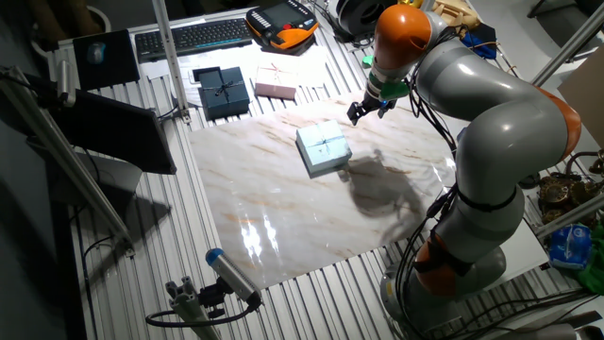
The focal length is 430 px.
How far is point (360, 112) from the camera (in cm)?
127.3
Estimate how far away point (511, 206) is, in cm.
80.1
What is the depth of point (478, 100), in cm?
82.4
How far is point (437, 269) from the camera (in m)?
0.940
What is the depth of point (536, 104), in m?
0.726
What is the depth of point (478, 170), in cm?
73.2
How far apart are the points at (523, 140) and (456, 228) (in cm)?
26.6
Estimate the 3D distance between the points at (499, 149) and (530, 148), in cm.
5.1
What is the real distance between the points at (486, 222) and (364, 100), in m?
0.534
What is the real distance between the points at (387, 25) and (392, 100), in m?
0.336
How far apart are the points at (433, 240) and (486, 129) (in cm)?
32.5
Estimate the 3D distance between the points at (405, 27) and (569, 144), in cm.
41.6
